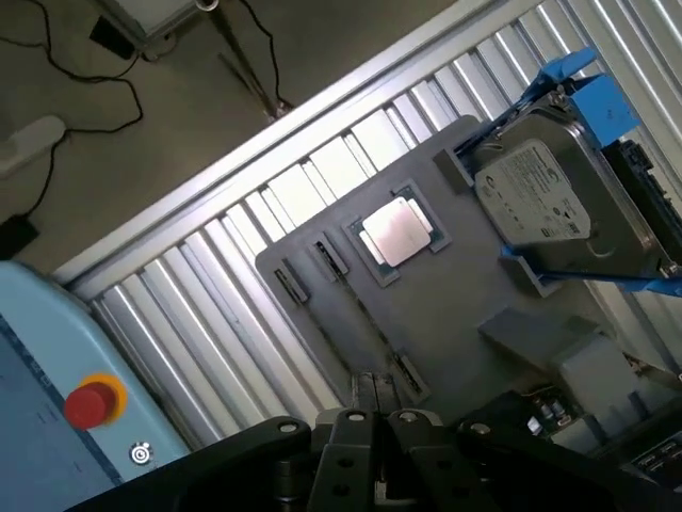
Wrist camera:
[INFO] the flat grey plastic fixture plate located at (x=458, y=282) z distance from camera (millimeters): 328
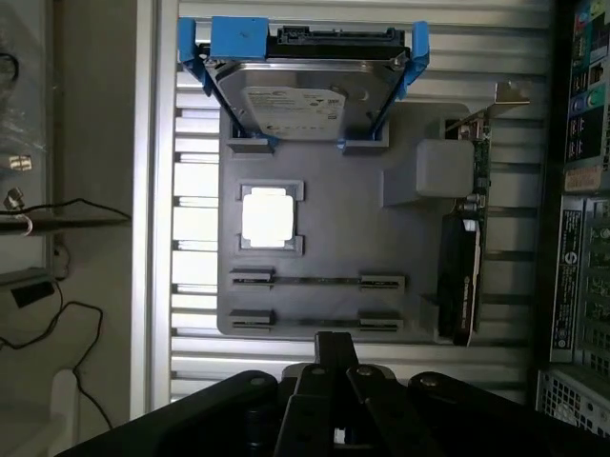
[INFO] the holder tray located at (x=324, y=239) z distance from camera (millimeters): 327
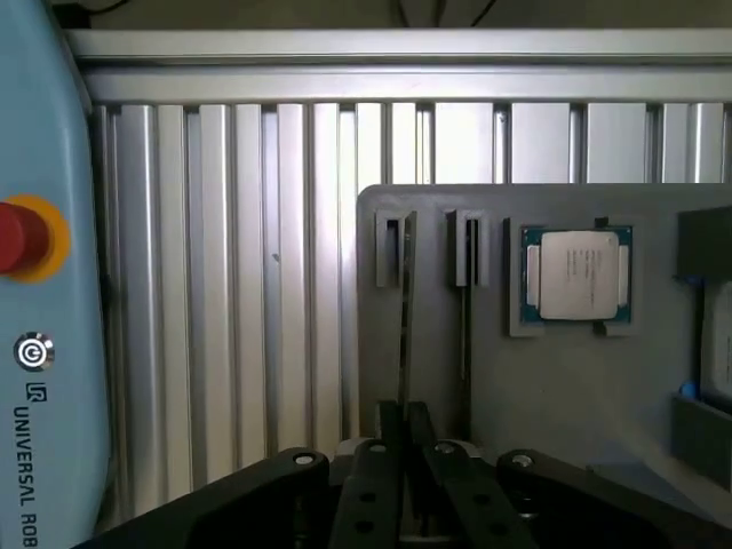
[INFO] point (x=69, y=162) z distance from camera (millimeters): 191
